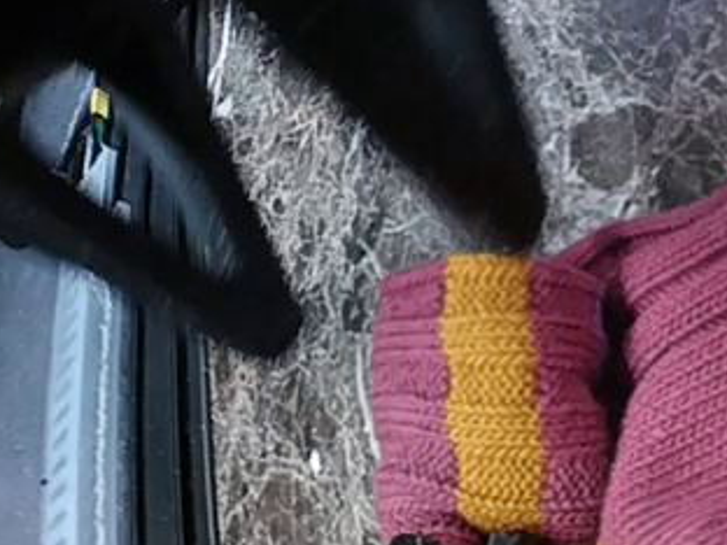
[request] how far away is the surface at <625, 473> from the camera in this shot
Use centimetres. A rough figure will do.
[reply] roughly 9 centimetres
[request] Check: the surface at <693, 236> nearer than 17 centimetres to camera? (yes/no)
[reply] yes
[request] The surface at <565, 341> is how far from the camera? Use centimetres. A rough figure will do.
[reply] roughly 10 centimetres
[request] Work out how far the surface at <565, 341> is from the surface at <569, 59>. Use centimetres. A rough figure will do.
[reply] roughly 7 centimetres
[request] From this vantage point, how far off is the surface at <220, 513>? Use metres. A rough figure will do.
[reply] roughly 0.19 metres
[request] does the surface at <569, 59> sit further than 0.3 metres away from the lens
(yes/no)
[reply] no
